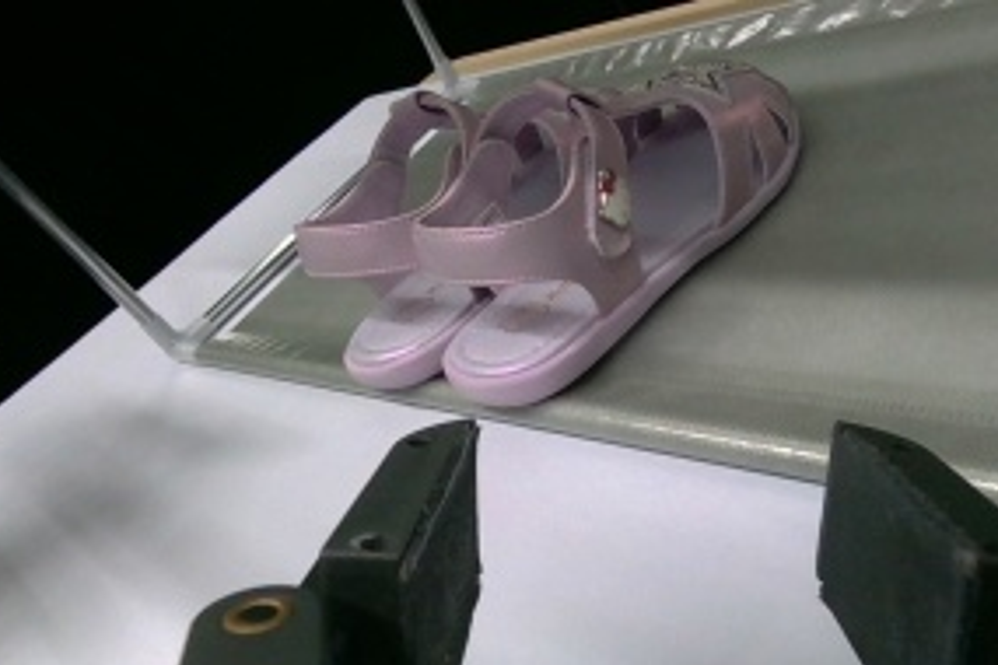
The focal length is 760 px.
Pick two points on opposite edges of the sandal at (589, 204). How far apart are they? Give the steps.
Actual span ≈ 8.2 cm
Edges: (498, 103), (665, 288)
Apparent span = √((665 − 498)² + (288 − 103)²) = 249 px
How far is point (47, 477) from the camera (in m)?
0.396
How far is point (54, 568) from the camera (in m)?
0.326
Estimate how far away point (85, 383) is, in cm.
46.9
